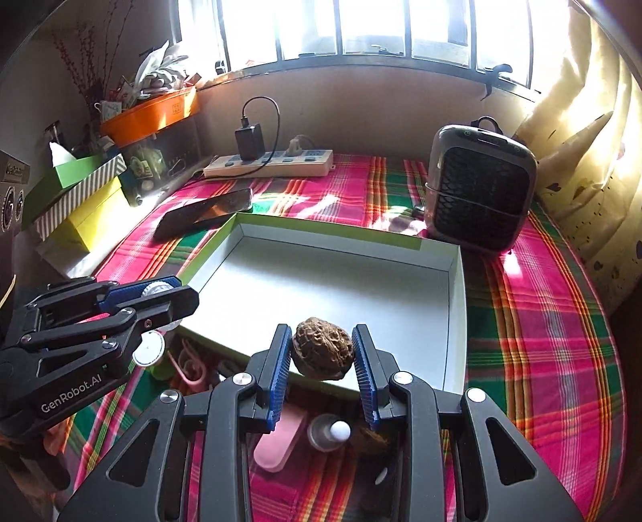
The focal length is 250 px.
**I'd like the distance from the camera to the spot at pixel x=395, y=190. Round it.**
Close to 36 centimeters.

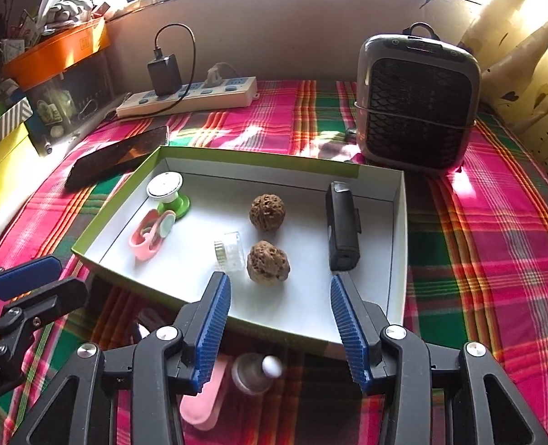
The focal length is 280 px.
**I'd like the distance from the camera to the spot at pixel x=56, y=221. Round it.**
Close to 27 centimeters.

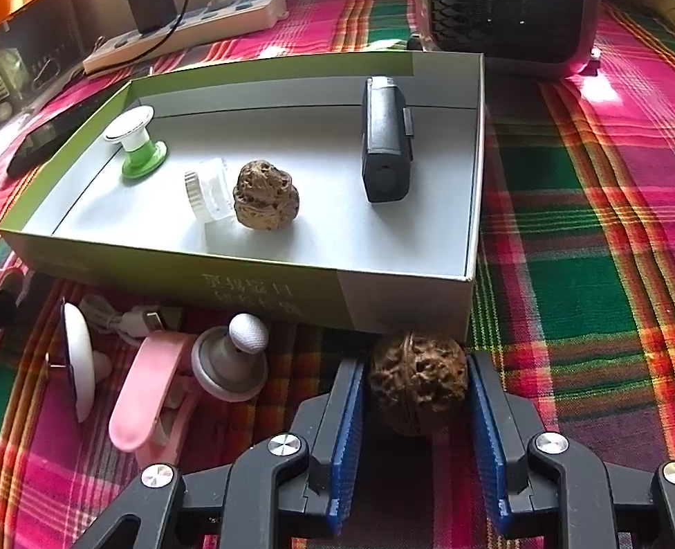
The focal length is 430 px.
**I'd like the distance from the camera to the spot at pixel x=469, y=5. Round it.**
Close to 21 centimeters.

